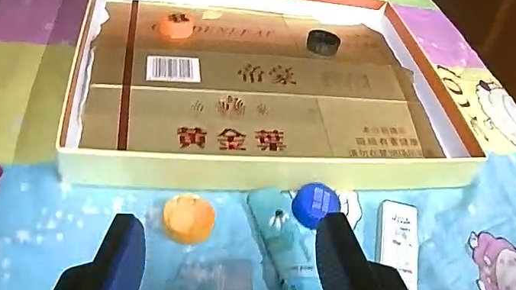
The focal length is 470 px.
Does the orange disc @ (x=185, y=216) measure less than 20 mm from side to side? (yes/no)
Answer:
no
Estimate how far the orange-rimmed shallow box @ (x=202, y=85) lies from the orange disc @ (x=185, y=216) in the physical scene.
Answer:
Estimated: 124 mm.
Please tell me whether the orange-rimmed shallow box or the orange disc @ (x=185, y=216) is farther from the camera.
Answer:
The more distant is the orange-rimmed shallow box.
